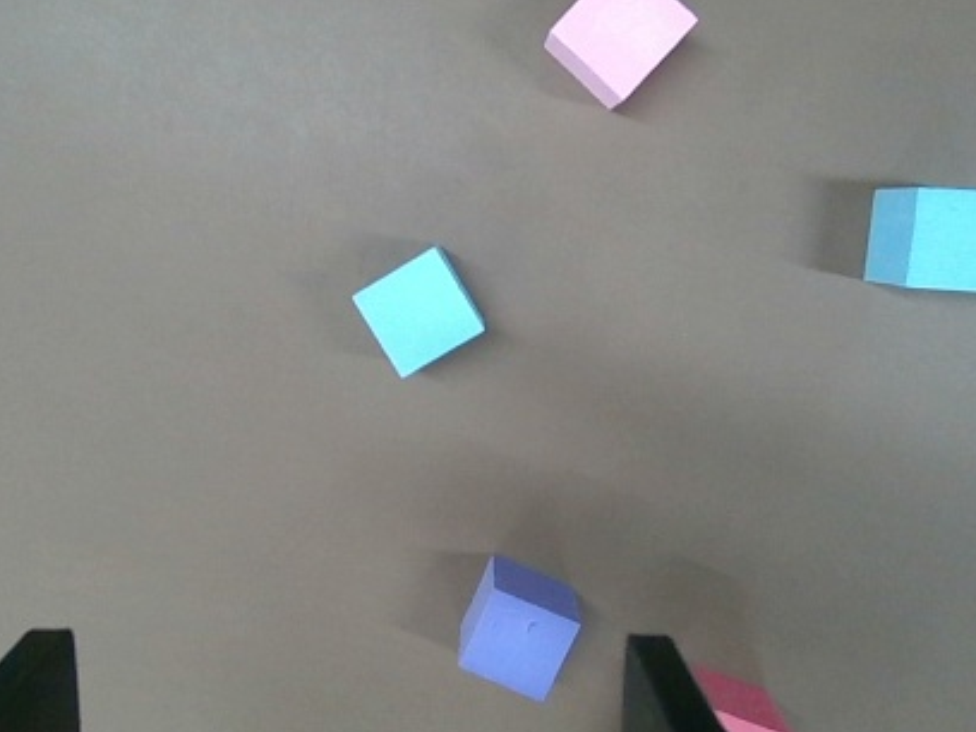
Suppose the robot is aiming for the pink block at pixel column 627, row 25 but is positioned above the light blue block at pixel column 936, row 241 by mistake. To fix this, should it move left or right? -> left
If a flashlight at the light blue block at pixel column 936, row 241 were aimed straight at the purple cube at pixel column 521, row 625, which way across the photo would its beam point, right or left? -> left
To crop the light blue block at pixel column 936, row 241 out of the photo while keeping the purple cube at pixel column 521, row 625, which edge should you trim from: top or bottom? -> top
